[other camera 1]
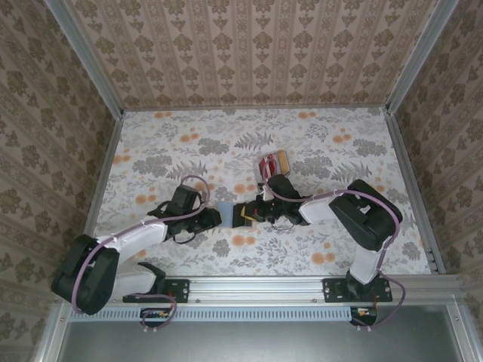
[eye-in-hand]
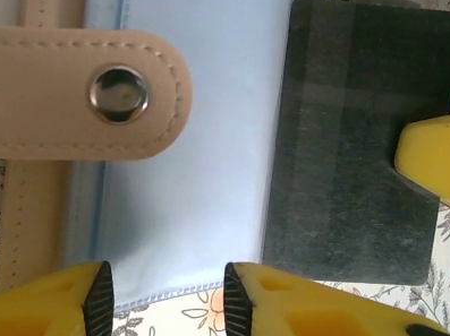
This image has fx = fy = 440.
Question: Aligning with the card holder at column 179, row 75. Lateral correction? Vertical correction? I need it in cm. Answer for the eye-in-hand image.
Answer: right 0.1 cm; up 4.6 cm

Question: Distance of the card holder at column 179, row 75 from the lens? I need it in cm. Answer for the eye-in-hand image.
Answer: approx. 7.4 cm

